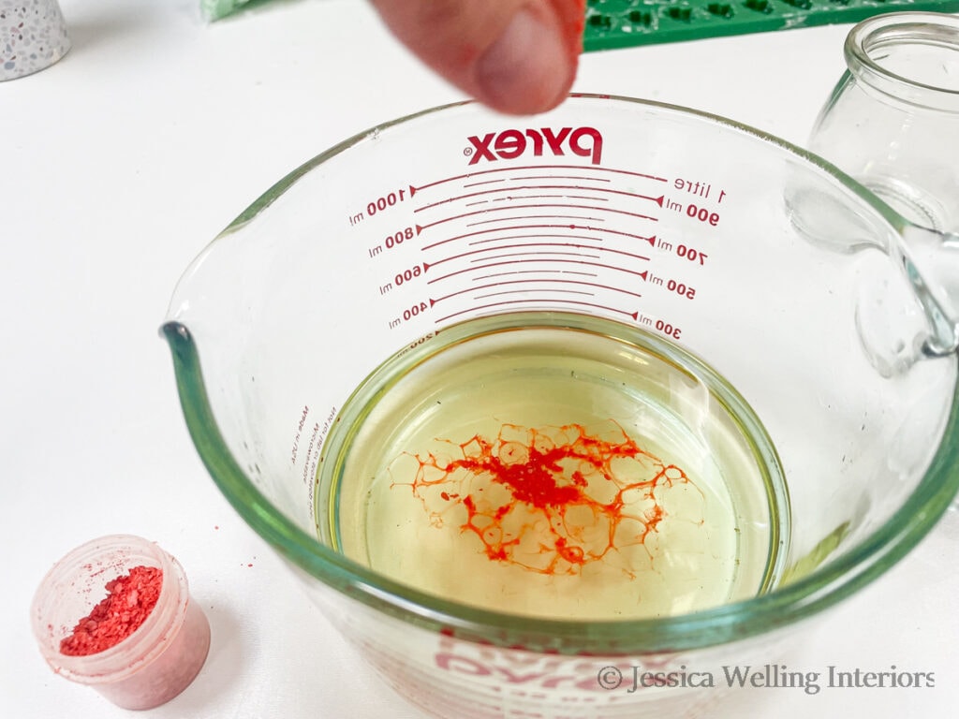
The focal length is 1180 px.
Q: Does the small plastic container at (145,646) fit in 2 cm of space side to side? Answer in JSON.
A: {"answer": false}
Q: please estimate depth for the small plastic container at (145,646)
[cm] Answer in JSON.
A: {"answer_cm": 23.0}
